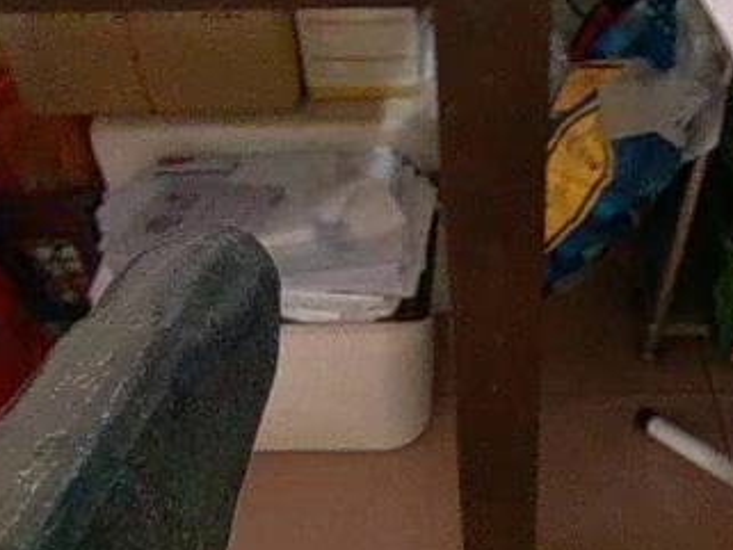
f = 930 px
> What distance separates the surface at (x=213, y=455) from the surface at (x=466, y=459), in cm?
Approximately 63.2 cm.
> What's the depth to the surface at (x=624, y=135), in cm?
Approximately 76.6 cm.
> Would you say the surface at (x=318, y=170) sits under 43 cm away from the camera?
Nope.
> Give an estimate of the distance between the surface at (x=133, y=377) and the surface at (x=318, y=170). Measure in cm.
Approximately 90.2 cm.
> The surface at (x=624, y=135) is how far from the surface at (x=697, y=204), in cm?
Approximately 19.1 cm.
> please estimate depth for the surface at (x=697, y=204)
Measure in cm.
Approximately 90.8 cm.
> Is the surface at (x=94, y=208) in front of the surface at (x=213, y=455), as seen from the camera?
Nope.
